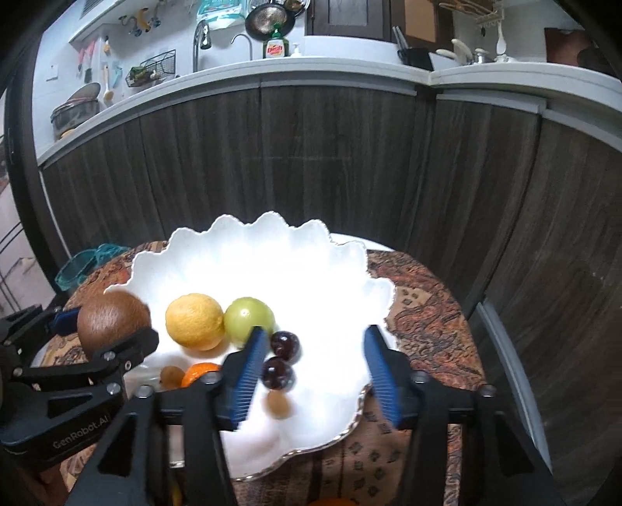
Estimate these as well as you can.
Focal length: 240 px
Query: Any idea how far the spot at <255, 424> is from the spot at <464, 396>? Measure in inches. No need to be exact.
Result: 6 inches.
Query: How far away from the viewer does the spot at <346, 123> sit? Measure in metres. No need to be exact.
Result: 0.52 metres.
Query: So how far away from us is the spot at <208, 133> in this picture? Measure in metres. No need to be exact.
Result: 0.53 metres.
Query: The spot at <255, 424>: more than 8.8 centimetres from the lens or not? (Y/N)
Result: Y.
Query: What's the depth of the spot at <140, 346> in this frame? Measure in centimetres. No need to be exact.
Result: 11 centimetres.
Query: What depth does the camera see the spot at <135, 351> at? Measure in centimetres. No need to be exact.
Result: 10 centimetres.
